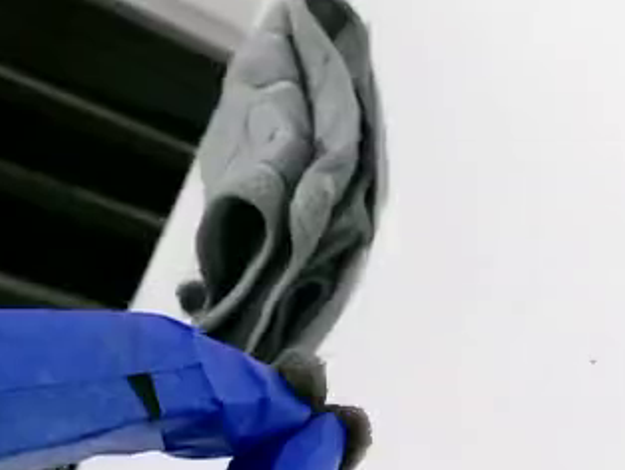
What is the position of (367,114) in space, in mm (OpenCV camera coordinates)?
(20, -43, 328)

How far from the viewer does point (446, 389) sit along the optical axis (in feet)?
0.680

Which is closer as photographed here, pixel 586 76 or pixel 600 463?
pixel 600 463

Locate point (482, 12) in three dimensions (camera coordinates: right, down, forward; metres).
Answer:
(0.050, -0.064, 0.266)

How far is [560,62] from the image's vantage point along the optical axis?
212mm

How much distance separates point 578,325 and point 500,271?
0.036 meters

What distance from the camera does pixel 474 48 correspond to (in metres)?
0.263

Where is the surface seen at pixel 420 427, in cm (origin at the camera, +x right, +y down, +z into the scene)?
(2.6, 4.6, 21.2)

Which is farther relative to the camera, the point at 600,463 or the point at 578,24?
the point at 578,24

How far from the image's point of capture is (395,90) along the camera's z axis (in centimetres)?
31.5

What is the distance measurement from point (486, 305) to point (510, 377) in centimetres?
2.4

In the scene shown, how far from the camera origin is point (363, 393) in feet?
0.820

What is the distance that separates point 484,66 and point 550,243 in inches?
3.11

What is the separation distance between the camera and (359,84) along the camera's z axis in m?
0.348

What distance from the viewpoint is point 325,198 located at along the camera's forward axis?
0.932ft

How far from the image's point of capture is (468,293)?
0.700 ft

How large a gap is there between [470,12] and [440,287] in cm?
9.3

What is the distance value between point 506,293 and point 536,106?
0.158 feet

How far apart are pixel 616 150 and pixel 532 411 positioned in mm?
55

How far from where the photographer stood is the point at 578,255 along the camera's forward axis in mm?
177
